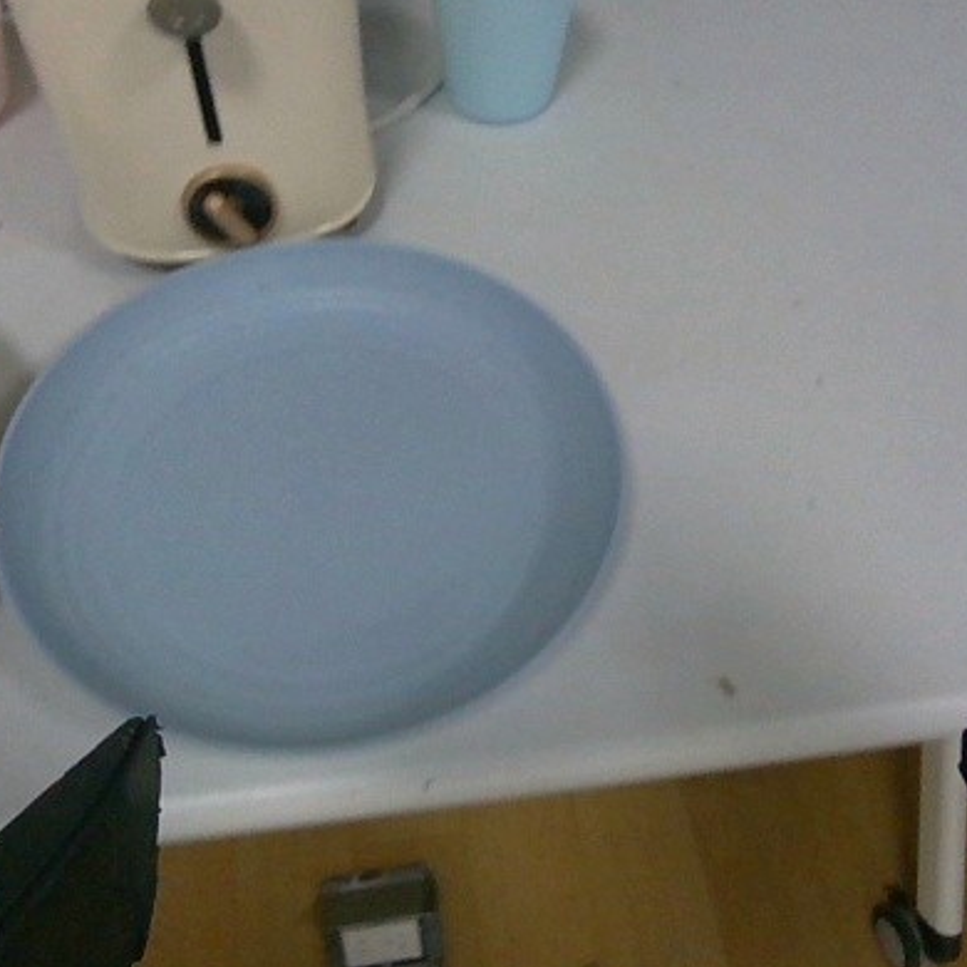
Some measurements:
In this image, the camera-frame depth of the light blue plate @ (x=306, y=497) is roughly 36.9 cm.
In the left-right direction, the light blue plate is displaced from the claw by 6.0 cm left.
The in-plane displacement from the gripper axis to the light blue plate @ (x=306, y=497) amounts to 6.0 cm left and 11.4 cm down.
